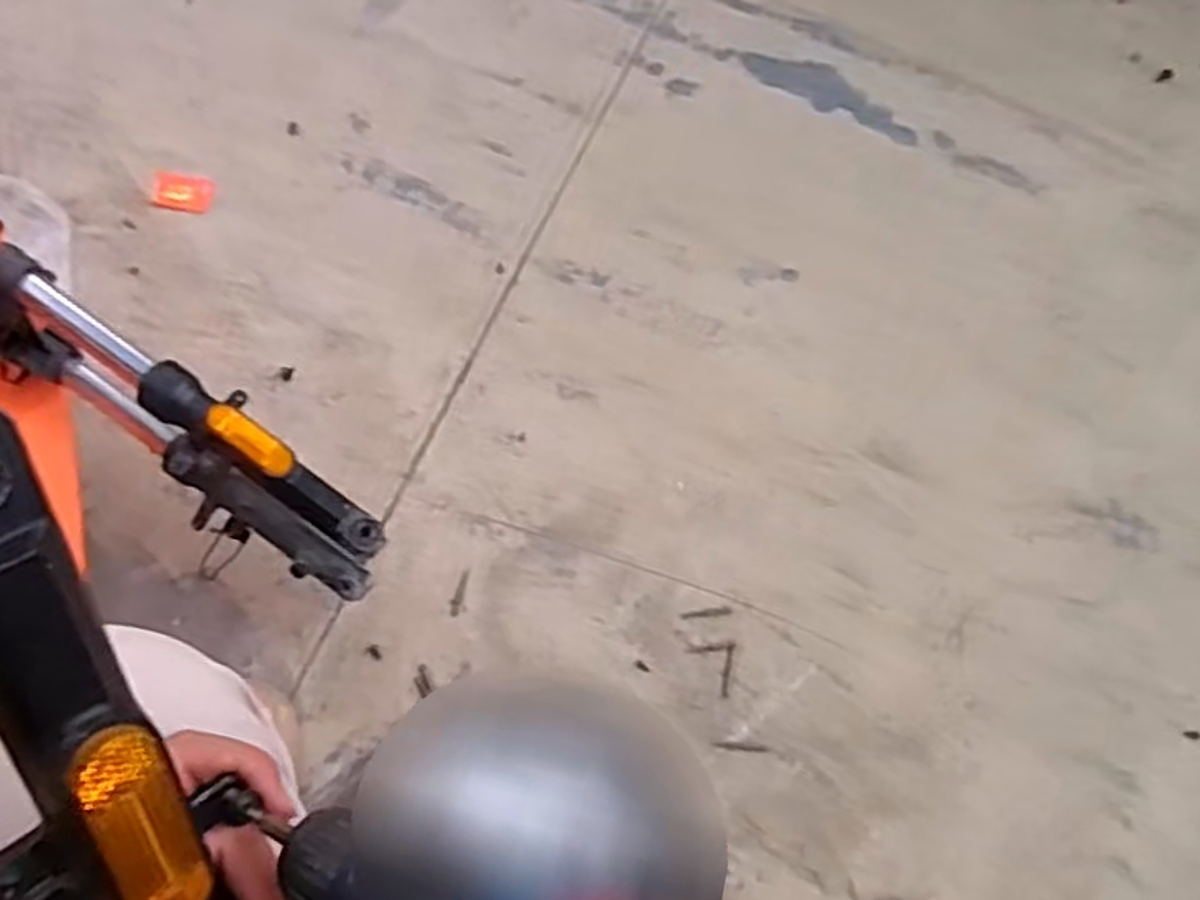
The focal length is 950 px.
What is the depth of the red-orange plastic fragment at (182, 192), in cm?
108.4
